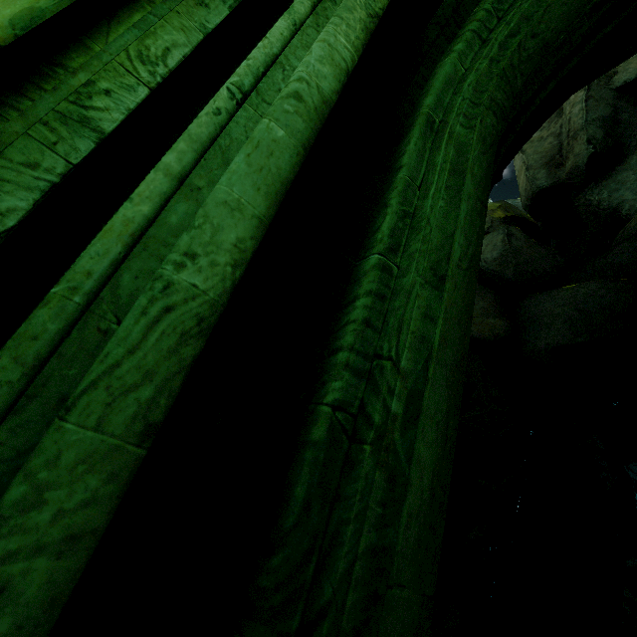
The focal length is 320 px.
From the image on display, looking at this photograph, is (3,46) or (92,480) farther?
(3,46)

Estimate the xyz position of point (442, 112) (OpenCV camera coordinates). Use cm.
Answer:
(59, -98, 151)

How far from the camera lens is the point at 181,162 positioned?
771mm

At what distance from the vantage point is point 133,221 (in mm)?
685

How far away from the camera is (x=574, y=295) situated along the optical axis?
8234 mm

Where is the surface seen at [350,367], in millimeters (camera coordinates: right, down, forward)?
(94, 143, 927)

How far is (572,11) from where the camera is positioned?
56.6 inches

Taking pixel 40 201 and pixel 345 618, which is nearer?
pixel 345 618

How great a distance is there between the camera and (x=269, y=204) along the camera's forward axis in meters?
0.78

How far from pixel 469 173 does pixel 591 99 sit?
1476cm

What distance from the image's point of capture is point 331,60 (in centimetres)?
103

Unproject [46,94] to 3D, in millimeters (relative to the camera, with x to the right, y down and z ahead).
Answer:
(-746, -615, 873)

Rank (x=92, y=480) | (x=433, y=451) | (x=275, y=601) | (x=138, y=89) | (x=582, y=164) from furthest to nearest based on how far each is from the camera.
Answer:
(x=582, y=164) > (x=138, y=89) > (x=433, y=451) > (x=275, y=601) > (x=92, y=480)

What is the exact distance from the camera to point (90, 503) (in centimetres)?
49

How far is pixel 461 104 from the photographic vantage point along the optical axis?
1454mm

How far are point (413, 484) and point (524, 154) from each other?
16070mm

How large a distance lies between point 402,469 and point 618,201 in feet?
41.5

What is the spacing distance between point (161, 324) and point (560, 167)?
48.3 ft

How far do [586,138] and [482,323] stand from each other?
7.03m

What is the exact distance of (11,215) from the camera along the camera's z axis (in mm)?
784

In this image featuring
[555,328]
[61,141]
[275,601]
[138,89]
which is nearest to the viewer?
[275,601]

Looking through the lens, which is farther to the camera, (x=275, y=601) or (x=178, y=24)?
(x=178, y=24)

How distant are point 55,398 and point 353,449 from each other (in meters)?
0.66
